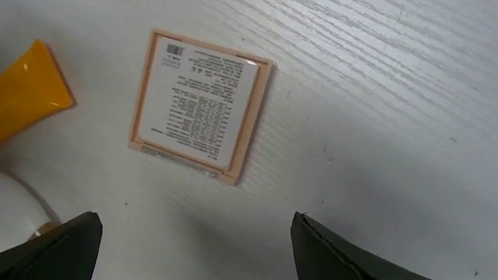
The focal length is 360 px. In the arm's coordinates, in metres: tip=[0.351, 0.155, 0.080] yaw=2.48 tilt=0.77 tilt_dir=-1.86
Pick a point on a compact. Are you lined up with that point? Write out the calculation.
Compact: at (201, 107)
Where the gripper would land, going straight down: (237, 191)
Offset right in the picture ≈ -0.018 m
Offset up in the picture ≈ 0.048 m
Picture right, in the arm's axes = (cos(yaw), sin(yaw)) = (cos(2.48), sin(2.48)) = (-0.789, 0.614)
Picture up, in the arm's axes = (-sin(yaw), cos(yaw)) = (-0.614, -0.789)
Move = offset right × picture right + offset up × picture up = -0.018 × (-0.789, 0.614) + 0.048 × (-0.614, -0.789) = (-0.015, -0.049) m
Goal = tip + move = (0.351, 0.155) + (-0.015, -0.049) = (0.336, 0.106) m
Length of the move = √((-0.015)² + (-0.049)²) = 0.051 m
Lined up (within 0.02 m)? 0.051 ≥ 0.02, so no
